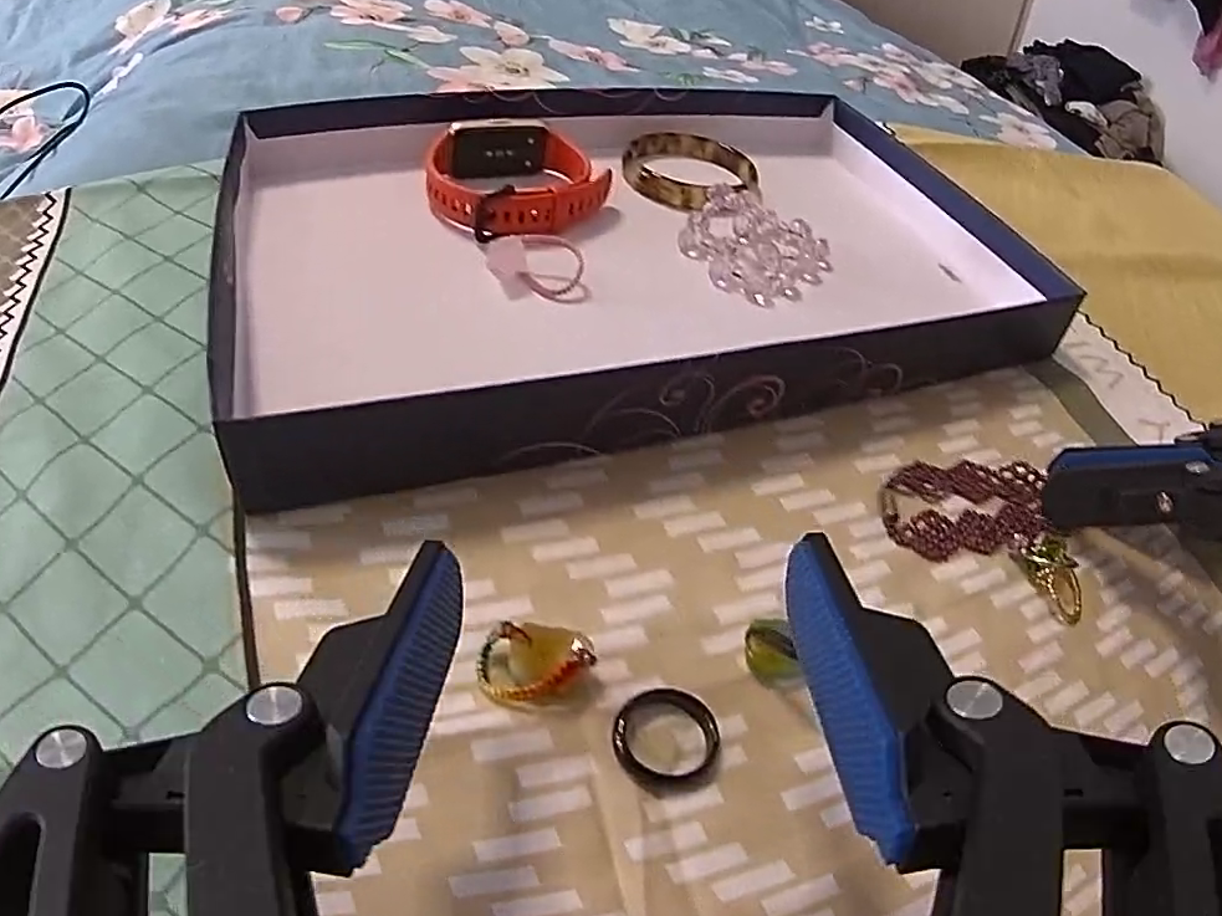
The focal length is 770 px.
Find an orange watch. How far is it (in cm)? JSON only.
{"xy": [479, 151], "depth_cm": 30.3}
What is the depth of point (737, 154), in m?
0.348
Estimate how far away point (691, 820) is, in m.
0.131
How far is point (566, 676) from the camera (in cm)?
14.9
